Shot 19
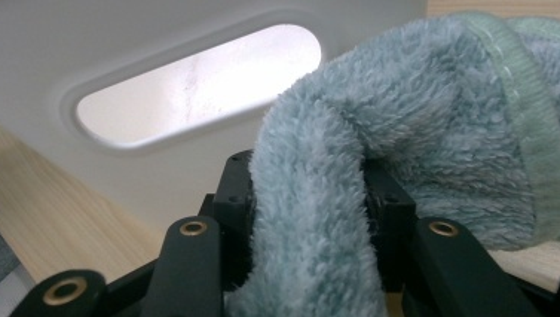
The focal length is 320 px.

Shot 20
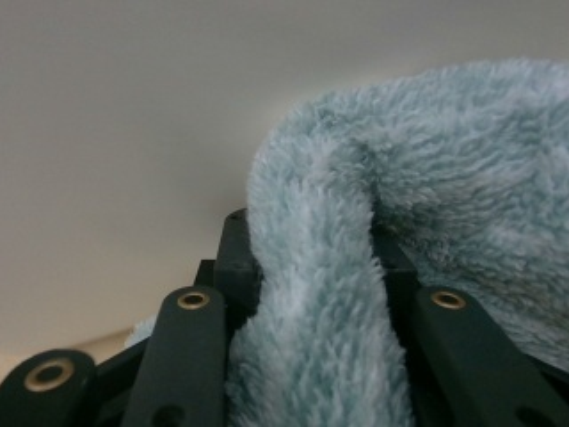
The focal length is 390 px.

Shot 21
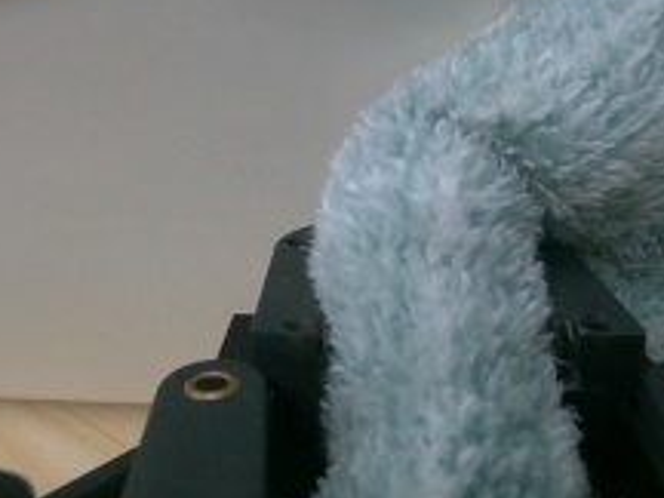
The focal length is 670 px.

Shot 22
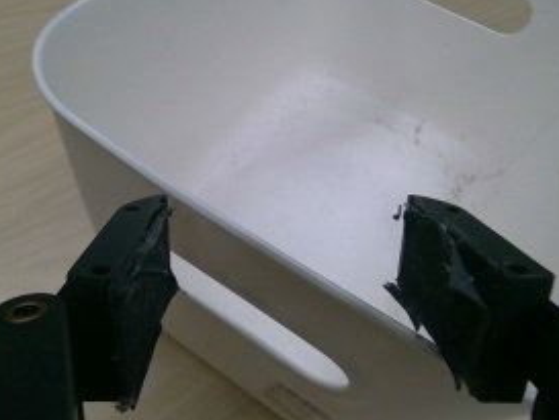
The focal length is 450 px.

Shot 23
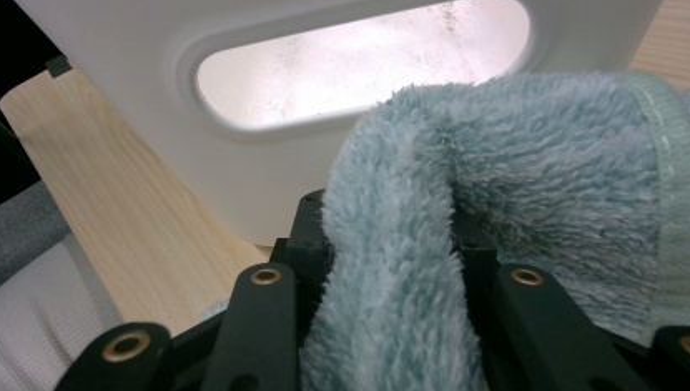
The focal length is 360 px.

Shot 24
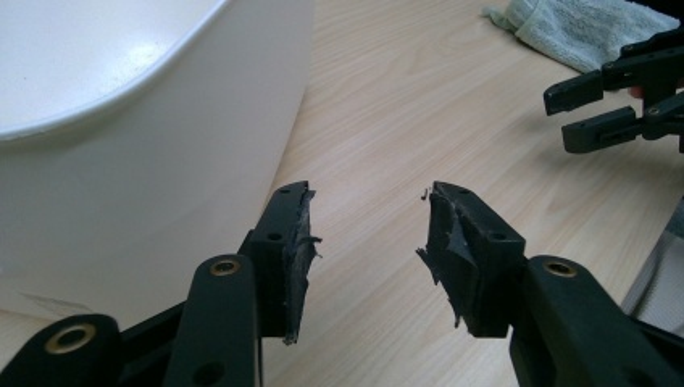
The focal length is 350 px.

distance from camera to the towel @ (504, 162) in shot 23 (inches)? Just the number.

3.2

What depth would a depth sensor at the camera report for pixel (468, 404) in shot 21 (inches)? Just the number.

2.6

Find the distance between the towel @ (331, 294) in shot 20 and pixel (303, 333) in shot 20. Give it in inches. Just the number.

0.3

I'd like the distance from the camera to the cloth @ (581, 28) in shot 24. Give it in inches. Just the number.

14.9

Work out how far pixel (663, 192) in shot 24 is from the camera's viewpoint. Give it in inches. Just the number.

11.2

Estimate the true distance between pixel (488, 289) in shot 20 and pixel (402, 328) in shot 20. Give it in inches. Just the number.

1.0

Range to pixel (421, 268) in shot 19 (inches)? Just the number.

2.5

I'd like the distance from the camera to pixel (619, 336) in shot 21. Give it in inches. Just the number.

2.8

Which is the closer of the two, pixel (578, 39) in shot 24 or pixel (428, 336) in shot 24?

pixel (428, 336) in shot 24

